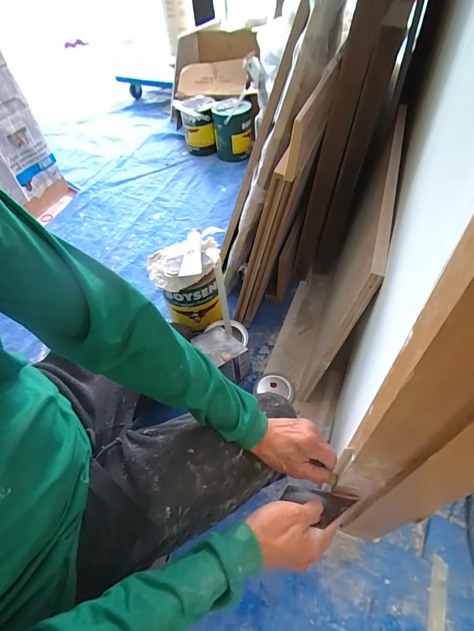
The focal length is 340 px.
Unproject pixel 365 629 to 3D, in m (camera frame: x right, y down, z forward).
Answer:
(0.203, 0.497, 0.531)

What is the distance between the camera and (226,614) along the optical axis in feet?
1.794

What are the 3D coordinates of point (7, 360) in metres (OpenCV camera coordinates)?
(-0.234, 0.046, 0.343)

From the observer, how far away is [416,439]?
11.29 inches

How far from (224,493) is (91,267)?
33.3cm

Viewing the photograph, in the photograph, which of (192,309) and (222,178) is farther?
(222,178)

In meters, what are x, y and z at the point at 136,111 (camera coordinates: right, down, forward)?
(-0.617, -1.255, 2.071)

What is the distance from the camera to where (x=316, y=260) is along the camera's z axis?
98.0 centimetres

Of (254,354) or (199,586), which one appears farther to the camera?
(254,354)

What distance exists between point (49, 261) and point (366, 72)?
712mm

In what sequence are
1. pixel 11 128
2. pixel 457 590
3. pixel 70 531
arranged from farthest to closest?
pixel 11 128 → pixel 457 590 → pixel 70 531

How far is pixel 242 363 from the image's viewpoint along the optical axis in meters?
0.802

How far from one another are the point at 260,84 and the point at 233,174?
32.9cm

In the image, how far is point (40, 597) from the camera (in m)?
0.339

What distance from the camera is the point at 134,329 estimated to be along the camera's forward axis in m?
0.374

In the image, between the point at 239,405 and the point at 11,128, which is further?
the point at 11,128

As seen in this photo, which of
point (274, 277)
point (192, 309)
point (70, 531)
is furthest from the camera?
point (274, 277)

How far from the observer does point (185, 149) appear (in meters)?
1.621

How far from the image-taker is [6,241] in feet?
0.895

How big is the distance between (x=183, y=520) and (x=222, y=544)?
0.090 m

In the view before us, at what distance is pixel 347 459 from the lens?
0.382 m

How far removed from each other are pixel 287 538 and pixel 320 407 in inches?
16.58

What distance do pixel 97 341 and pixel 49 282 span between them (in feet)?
0.264
